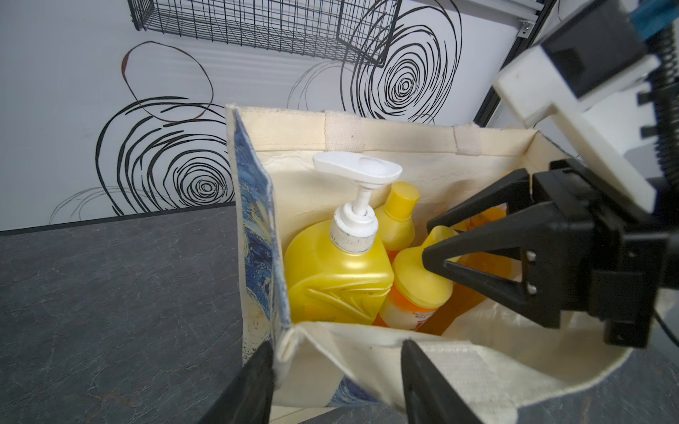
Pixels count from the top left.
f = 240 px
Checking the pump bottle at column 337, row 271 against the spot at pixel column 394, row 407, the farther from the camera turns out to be the pump bottle at column 337, row 271.
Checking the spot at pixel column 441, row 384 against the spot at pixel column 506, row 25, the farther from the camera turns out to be the spot at pixel column 506, row 25.
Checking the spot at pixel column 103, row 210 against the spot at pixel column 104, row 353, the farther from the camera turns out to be the spot at pixel column 103, row 210.
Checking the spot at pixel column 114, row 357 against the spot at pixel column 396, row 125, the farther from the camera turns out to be the spot at pixel column 114, row 357.
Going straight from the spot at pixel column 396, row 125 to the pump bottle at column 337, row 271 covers 158 millimeters.
